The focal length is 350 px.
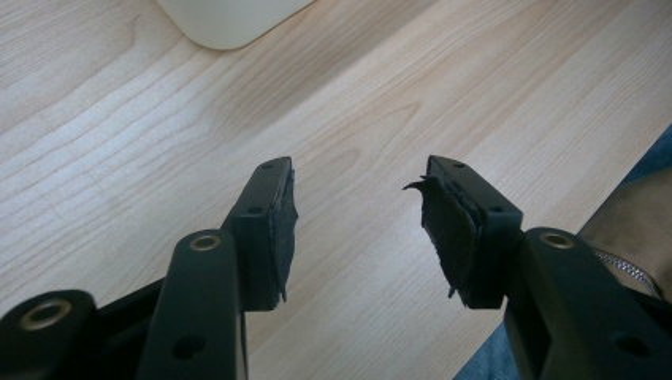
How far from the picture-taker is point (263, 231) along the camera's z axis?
8.0cm

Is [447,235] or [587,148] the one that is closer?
[447,235]

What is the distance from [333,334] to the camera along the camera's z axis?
175mm

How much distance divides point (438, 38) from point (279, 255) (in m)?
0.19

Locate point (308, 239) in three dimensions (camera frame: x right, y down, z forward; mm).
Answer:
(-15, 26, 181)

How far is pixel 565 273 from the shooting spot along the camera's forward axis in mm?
64

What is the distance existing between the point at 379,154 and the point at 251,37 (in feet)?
0.31

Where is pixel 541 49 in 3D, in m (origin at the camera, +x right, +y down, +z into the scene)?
(0.139, -0.096, 0.232)

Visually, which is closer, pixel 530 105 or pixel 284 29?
pixel 284 29

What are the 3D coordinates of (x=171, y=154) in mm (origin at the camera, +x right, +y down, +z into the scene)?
(-84, -18, 175)

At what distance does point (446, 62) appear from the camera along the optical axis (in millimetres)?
216

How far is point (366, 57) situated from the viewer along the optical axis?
0.21 meters

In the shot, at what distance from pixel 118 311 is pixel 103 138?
0.14 metres

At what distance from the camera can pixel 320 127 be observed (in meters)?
0.19

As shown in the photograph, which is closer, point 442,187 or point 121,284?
point 442,187

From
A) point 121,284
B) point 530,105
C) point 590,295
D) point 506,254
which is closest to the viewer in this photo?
point 590,295

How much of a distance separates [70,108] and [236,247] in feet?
0.50

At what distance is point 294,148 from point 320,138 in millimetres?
16

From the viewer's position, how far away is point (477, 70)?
21.9cm

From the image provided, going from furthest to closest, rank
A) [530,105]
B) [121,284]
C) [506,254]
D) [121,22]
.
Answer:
1. [530,105]
2. [121,22]
3. [121,284]
4. [506,254]

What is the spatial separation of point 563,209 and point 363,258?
0.436ft

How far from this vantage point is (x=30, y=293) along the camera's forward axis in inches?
6.05

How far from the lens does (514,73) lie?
224 mm
